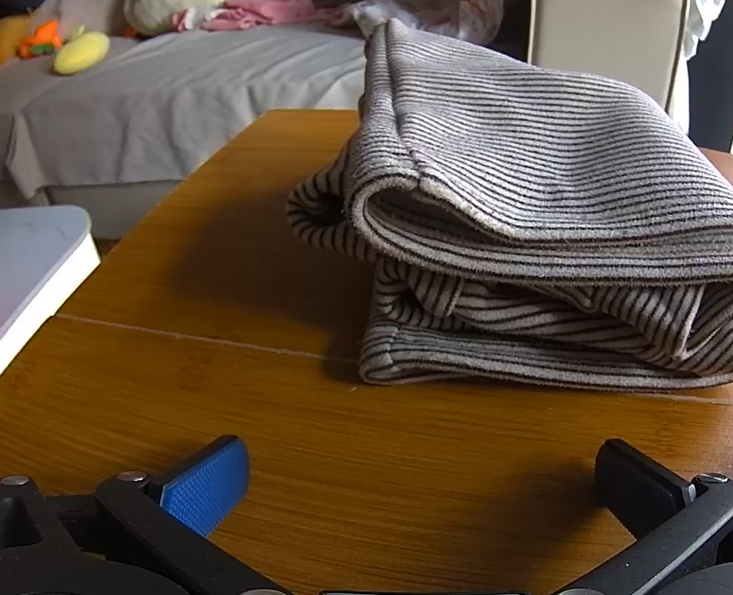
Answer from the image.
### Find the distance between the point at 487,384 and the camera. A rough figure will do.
0.18 metres

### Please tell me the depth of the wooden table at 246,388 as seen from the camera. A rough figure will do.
0.18 metres

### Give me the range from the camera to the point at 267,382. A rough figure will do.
0.18 metres

